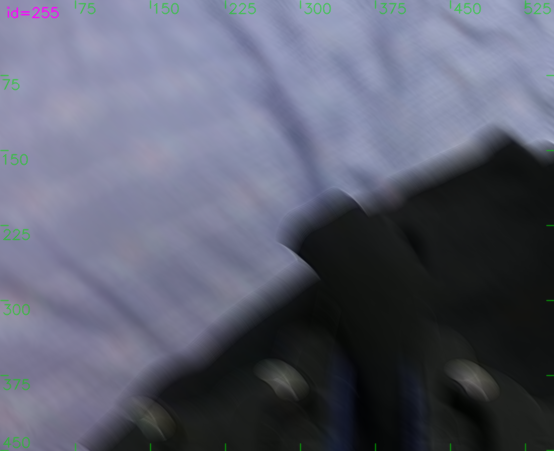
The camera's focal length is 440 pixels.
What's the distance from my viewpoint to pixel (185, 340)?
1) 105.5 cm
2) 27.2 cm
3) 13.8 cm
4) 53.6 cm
2
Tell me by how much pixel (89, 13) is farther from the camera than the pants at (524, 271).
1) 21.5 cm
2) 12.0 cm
2
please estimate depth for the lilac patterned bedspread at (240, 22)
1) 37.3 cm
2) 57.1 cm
1
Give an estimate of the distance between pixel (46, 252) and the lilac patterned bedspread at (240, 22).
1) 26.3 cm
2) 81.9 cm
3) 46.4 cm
1
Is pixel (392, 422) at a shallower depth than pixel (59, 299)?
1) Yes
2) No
1
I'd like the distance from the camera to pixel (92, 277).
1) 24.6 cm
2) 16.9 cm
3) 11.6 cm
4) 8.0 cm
1
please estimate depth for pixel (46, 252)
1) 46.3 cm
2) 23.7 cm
2
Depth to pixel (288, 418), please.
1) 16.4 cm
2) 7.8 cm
2
